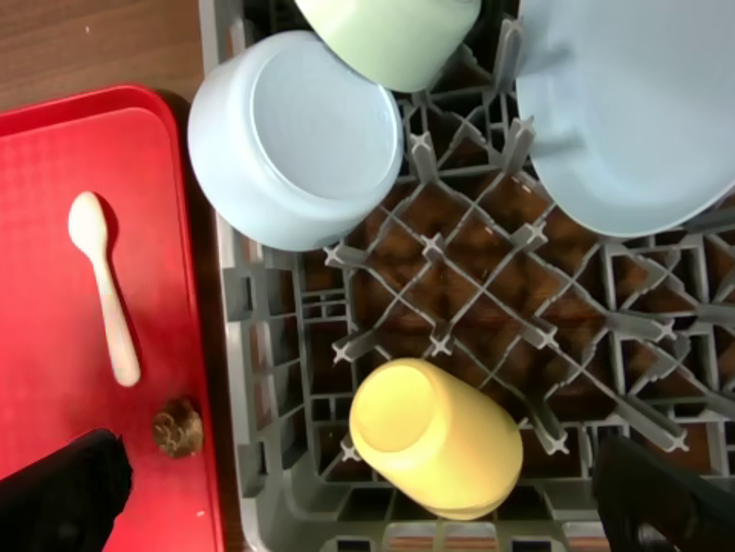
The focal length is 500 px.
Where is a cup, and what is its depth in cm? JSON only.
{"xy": [432, 437], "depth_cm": 23.0}
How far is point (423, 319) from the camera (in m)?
0.343
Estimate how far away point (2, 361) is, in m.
0.416
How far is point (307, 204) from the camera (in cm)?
24.2
